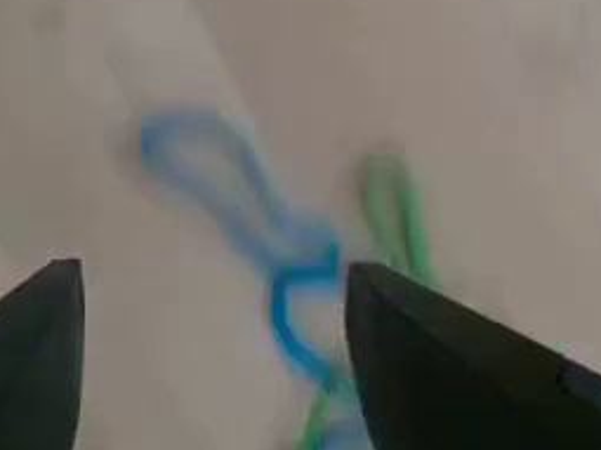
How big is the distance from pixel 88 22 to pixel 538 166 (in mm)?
166

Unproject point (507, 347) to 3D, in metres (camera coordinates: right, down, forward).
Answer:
(0.021, 0.013, 0.087)

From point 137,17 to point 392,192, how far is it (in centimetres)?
10.5

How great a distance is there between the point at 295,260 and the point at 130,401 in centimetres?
7.3

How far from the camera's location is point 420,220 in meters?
0.28

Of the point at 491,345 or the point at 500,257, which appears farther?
the point at 500,257

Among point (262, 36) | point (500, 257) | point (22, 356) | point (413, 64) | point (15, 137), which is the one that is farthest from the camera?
point (500, 257)

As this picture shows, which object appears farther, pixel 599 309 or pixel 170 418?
pixel 599 309

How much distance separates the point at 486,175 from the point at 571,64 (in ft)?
0.16

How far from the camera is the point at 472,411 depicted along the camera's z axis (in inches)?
3.08

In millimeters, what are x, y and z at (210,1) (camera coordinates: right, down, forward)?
(-29, -72, 240)

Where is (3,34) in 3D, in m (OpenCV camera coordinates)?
(-0.091, -0.059, 0.218)

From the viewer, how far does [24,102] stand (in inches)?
8.82

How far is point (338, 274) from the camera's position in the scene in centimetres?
27.1

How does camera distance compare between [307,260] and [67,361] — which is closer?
[67,361]

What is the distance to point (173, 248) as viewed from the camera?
0.816ft

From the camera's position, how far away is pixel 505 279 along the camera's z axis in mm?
294

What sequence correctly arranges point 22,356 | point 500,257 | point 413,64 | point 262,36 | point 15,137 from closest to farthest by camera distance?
point 22,356 < point 15,137 < point 262,36 < point 413,64 < point 500,257

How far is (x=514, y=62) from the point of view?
28.1 centimetres

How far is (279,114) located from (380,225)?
0.174 ft

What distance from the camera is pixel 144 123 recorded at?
239 millimetres

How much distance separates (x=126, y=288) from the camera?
0.24 meters

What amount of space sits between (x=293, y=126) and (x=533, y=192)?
0.306ft
